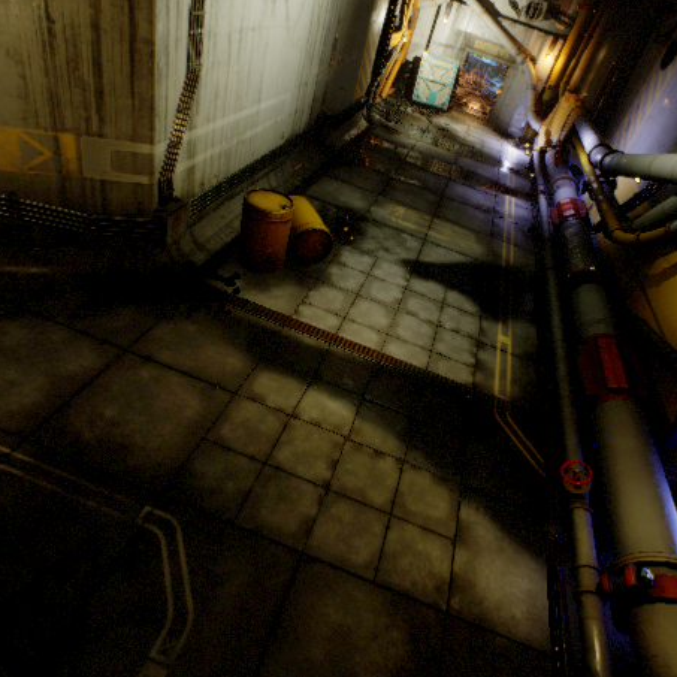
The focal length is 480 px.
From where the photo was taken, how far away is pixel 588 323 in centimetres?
822

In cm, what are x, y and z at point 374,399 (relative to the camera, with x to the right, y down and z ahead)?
(52, 82, 660)

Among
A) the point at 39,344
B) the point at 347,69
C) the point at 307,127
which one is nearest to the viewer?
the point at 39,344

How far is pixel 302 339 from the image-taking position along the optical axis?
7.18 m

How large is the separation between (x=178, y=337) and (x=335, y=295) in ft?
8.85

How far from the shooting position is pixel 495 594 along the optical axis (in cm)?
497

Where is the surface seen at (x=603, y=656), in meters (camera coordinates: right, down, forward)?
(2.44, 2.90, 4.41)

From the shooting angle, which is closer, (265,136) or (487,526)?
(487,526)

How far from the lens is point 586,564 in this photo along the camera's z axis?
505 cm

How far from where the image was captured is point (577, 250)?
410 inches

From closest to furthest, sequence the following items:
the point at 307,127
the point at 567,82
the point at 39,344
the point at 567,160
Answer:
the point at 39,344 → the point at 307,127 → the point at 567,160 → the point at 567,82

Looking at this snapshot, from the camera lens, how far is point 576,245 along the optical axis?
418 inches

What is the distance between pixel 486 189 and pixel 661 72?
563cm

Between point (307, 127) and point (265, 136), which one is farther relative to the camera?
point (307, 127)

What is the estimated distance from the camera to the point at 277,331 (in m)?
7.21

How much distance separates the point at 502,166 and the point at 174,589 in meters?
16.3

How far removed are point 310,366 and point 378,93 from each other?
14721 mm

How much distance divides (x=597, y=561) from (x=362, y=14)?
1303 centimetres

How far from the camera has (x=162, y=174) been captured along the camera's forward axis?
6.57 m

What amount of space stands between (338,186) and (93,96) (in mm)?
6732

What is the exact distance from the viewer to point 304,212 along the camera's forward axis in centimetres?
849

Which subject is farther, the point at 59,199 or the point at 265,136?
the point at 265,136

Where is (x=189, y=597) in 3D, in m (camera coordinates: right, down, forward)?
(-1.26, 2.21, 4.43)
